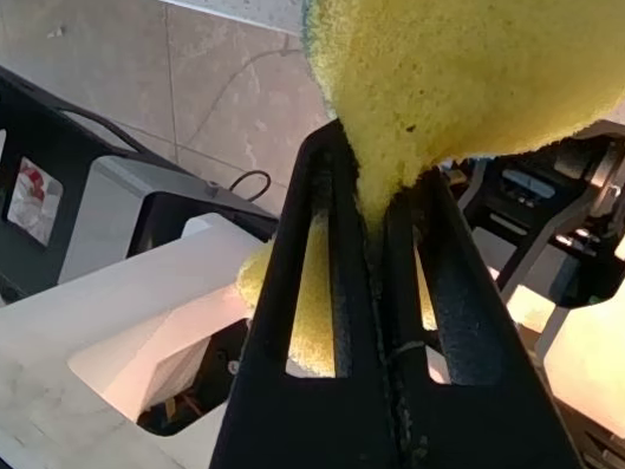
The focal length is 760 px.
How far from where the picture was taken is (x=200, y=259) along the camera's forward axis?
44.1 cm

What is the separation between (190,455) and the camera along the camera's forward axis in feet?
1.002

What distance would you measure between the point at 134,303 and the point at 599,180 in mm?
839

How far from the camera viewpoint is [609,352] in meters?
1.104

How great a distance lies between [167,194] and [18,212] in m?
0.152

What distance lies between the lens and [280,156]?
1.614 meters

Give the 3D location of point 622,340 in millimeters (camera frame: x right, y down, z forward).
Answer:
(429, 147, 1082)

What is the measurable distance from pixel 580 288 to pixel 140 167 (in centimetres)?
80.1

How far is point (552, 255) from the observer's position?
45.74 inches

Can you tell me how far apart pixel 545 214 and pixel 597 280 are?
15.4 cm

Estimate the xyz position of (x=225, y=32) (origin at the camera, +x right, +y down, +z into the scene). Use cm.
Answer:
(-18.6, -42.4, 157.0)

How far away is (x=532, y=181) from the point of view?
1069 mm

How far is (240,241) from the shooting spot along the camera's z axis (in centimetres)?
47.9

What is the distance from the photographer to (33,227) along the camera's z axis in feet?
1.902

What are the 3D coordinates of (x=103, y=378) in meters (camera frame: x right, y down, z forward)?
(-0.094, 0.064, 0.342)

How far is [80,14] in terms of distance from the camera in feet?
5.912

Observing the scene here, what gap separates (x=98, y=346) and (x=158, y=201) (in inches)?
7.21
